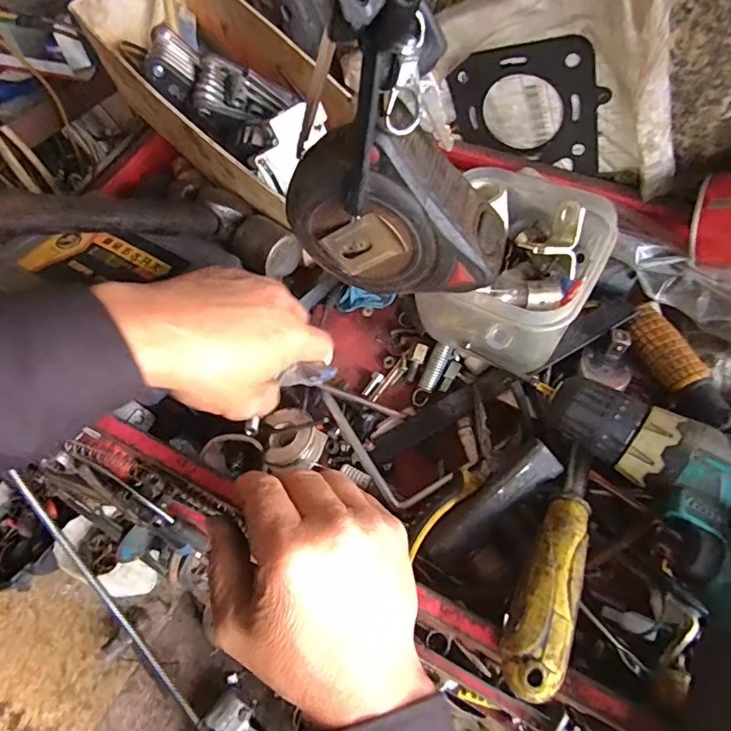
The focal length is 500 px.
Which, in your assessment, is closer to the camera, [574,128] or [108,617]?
[574,128]

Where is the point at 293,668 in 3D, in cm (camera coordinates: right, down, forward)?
(-3.1, 13.2, 21.8)

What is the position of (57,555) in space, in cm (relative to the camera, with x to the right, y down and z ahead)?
(-73.6, 45.4, 119.4)

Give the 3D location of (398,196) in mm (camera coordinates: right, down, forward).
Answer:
(12, -60, 178)

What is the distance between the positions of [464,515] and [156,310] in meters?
0.21

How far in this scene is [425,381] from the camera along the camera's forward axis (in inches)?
14.79

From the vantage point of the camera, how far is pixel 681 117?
0.34 meters

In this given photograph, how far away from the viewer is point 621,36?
0.30m

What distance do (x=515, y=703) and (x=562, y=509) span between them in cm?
37.1

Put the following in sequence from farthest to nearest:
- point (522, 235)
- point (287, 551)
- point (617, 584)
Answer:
point (522, 235) > point (617, 584) > point (287, 551)

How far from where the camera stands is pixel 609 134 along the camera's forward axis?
370 mm

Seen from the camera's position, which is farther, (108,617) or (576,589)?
(108,617)

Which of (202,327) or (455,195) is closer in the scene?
(455,195)

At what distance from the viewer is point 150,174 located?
0.47m

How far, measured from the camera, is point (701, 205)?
1.047 ft

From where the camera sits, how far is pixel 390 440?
0.35m

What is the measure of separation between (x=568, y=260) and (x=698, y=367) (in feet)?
0.37

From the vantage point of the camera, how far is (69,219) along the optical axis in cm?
28.5

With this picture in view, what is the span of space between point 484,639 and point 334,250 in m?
0.21

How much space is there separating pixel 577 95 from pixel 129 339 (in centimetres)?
34.0

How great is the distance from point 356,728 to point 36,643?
4.777ft

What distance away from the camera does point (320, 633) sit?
0.713 ft

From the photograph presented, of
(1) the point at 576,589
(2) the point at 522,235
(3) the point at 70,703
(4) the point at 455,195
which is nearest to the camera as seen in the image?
(4) the point at 455,195
